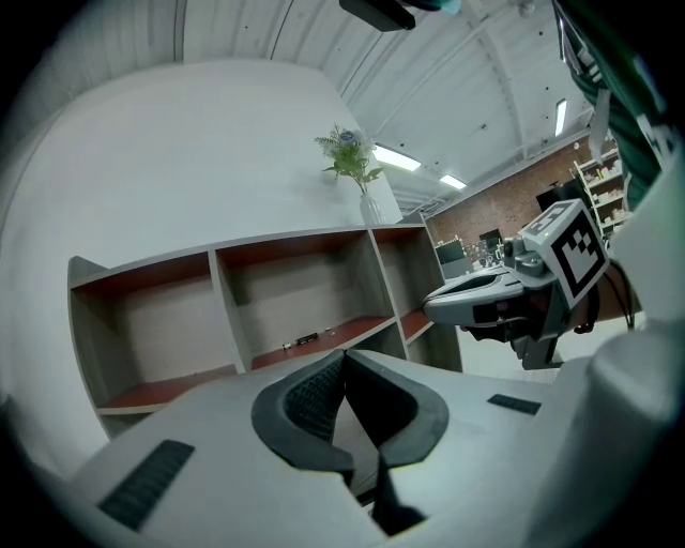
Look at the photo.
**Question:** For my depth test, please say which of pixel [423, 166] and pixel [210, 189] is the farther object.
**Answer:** Pixel [423, 166].

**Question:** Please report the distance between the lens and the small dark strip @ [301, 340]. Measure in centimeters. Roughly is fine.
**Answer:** 37 cm.

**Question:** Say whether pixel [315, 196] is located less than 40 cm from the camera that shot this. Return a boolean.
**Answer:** False

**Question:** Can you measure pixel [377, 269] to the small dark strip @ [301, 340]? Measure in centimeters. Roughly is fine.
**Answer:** 26 cm.

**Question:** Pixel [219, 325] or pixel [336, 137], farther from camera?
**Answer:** Pixel [336, 137].

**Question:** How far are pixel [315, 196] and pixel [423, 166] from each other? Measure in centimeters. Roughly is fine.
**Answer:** 389 cm.

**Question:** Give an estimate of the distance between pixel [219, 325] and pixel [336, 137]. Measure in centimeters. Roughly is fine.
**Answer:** 57 cm.

